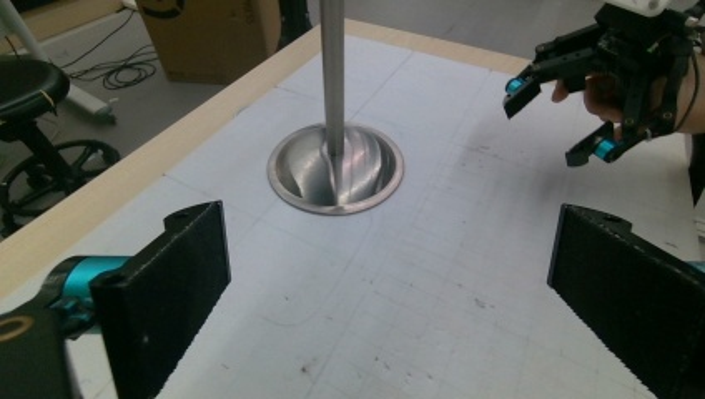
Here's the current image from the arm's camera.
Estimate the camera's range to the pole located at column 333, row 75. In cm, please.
32
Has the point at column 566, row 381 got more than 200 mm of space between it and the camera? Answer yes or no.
Yes.
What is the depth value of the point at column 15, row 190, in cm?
119
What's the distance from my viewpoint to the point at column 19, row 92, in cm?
84
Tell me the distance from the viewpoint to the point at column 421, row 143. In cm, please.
42
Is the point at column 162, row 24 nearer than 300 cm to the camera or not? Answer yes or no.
Yes.
